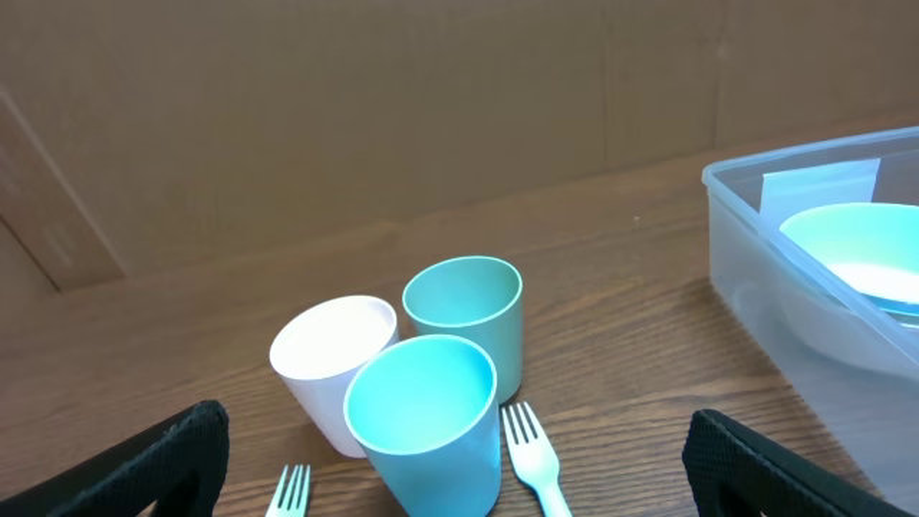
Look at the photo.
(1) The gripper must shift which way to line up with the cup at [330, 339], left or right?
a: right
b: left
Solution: b
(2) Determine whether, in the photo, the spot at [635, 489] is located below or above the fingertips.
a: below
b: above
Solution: a
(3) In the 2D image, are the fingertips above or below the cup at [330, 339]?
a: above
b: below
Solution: b
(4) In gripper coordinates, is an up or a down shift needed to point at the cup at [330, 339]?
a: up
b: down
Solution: b
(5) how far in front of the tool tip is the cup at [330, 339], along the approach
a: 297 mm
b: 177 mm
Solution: b
